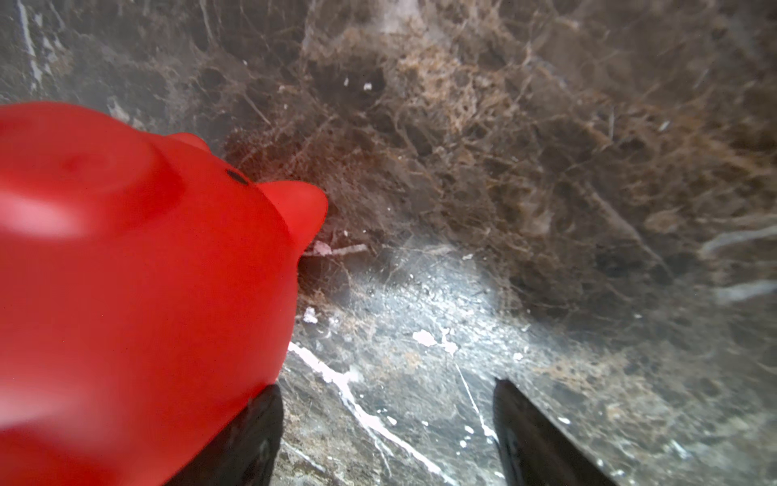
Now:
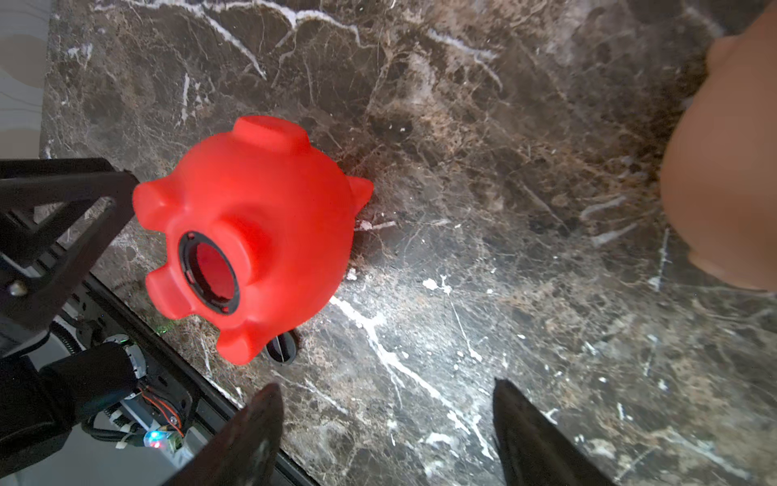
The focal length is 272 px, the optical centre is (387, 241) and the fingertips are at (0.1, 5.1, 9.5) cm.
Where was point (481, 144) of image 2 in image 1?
[515, 112]
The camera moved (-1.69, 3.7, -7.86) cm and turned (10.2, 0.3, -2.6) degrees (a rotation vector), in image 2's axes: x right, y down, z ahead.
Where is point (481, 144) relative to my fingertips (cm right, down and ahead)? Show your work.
Match in image 1: (515, 112)
Lens distortion: small
Corrected for the turn = (515, 112) rotated by (-10.2, -0.3, 2.6) degrees = (510, 173)
Shift in x = 510 - 481 = 29 px
Pixels from centre = 510 - 387 = 123 px
Depth = (focal length · move right - pixels from centre · move ahead) / shift = (272 · (-1.69) - 123 · (-7.86)) / 29 = (-459.68 - (-966.78)) / 29 = 507.1 / 29 = 17.5 cm
Right of the camera ≈ 6.1 cm
Down from the camera ≈ -5.8 cm
From the fingertips = (right, down, depth) - fingertips = (6.1, -5.8, 17.5) - (0.1, 5.1, 9.5) = (6.0, -10.9, 8.0) cm
If I closed now, would that point be between the fingertips? no
